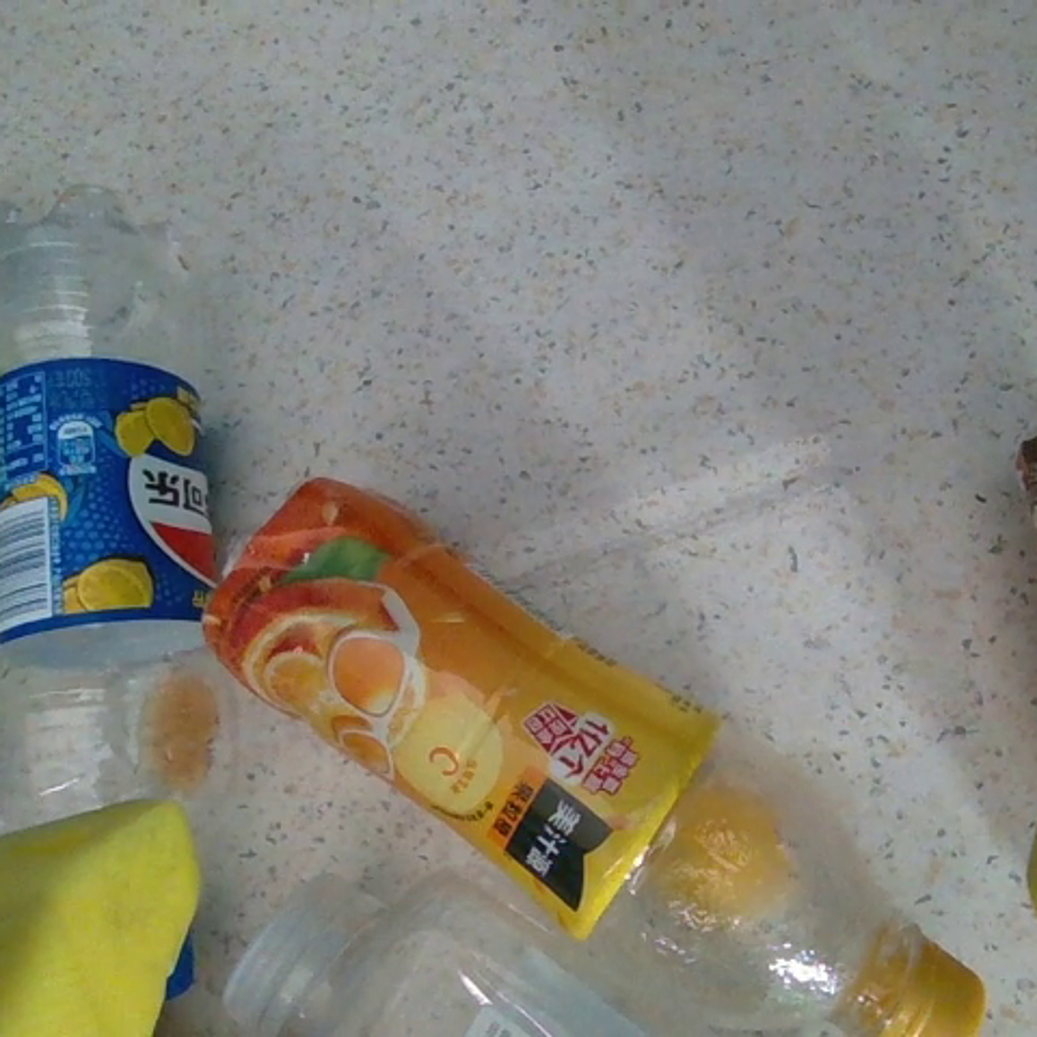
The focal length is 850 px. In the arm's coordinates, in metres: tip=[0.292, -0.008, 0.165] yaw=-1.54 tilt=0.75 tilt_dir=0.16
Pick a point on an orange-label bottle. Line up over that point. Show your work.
Orange-label bottle: pixel (351, 621)
Going straight down, the gripper lands at: (661, 808)
Offset right in the image: about -0.074 m
Offset up in the image: about 0.043 m
Image right, in the arm's axes = (cos(yaw), sin(yaw)) = (cos(-1.54), sin(-1.54)) = (0.031, -1.000)
Image up, in the arm's axes = (-sin(yaw), cos(yaw)) = (1.000, 0.031)
Move = offset right * image right + offset up * image up = -0.074 * (0.031, -1.000) + 0.043 * (1.000, 0.031) = (0.041, 0.075) m
Target = tip + move = (0.292, -0.008) + (0.041, 0.075) = (0.333, 0.067) m
Distance to move = sqrt(0.041^2 + 0.075^2) = 0.085 m
Lined up already (within 0.02 m)? 0.085 >= 0.02, so no
